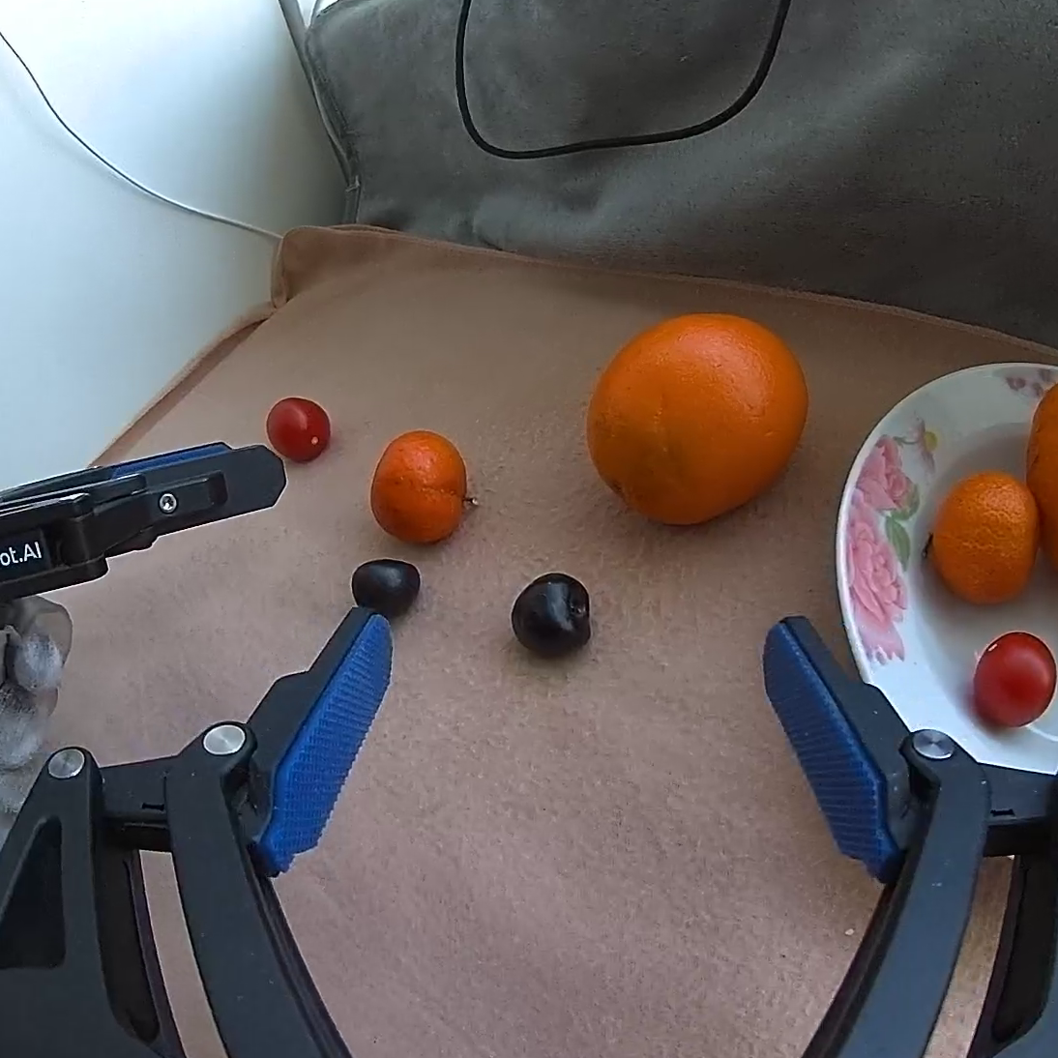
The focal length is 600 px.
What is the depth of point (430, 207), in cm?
37.3
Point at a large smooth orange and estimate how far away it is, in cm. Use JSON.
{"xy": [694, 419], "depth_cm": 16.5}
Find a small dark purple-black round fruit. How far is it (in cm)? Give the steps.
Pixel: (549, 615)
Opposite edges: (551, 573), (551, 657)
Span in the image = 657 − 573 = 84 px
Physical span ≈ 2.5 cm
Distance from the camera = focal length × physical span / span in the image = 600 × 2.5 / 84 = 17.9 cm
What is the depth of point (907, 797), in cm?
6.0
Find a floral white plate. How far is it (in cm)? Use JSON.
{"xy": [915, 641], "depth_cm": 13.2}
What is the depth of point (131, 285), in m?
0.305
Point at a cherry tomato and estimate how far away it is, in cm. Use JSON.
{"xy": [1016, 672], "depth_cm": 11.3}
